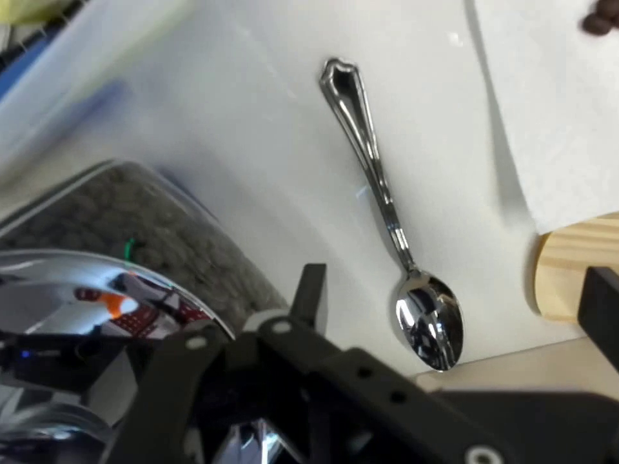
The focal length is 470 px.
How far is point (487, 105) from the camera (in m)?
0.212
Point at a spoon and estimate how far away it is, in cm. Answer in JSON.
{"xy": [386, 203], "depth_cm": 23.8}
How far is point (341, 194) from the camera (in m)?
0.244
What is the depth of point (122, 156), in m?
0.256
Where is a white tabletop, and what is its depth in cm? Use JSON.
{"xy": [443, 162], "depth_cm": 22.8}
